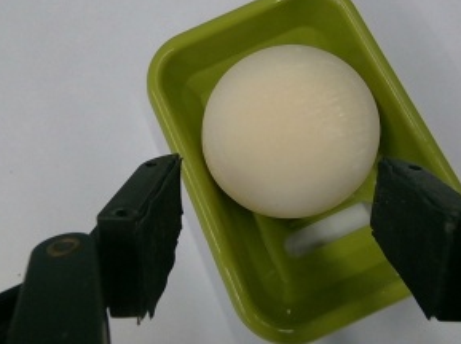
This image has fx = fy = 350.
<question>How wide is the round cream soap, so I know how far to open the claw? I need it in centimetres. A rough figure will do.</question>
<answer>7 cm</answer>
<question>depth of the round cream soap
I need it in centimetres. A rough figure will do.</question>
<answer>12 cm</answer>
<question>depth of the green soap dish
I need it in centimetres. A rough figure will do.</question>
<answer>16 cm</answer>
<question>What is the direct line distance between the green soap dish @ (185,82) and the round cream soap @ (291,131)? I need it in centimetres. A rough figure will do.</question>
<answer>6 cm</answer>
